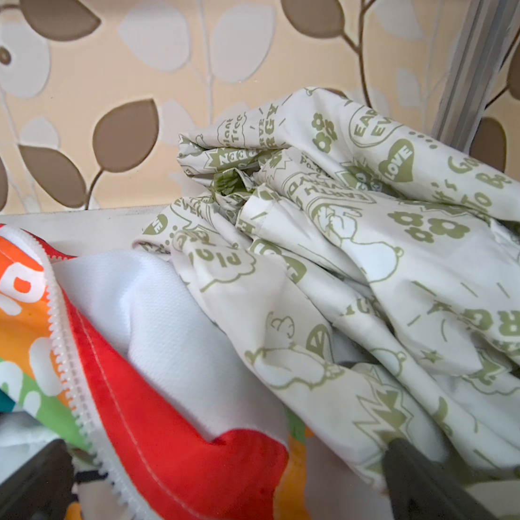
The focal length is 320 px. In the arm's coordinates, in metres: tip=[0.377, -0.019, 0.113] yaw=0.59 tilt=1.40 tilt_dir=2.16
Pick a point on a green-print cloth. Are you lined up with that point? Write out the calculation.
Green-print cloth: at (358, 241)
Where the gripper would land if it went straight down: (226, 494)
Offset right in the picture: about 0.066 m
Offset up in the picture: about 0.087 m
Picture right, in the arm's axes = (cos(yaw), sin(yaw)) = (cos(0.59), sin(0.59)) = (0.831, 0.556)
Picture up, in the arm's axes = (-sin(yaw), cos(yaw)) = (-0.556, 0.831)
Move = offset right * picture right + offset up * picture up = 0.066 * (0.831, 0.556) + 0.087 * (-0.556, 0.831) = (0.006, 0.109) m
Goal = tip + move = (0.377, -0.019) + (0.006, 0.109) = (0.383, 0.090) m
Distance to move = sqrt(0.006^2 + 0.109^2) = 0.109 m
Lined up (within 0.02 m)? 0.109 >= 0.02, so no
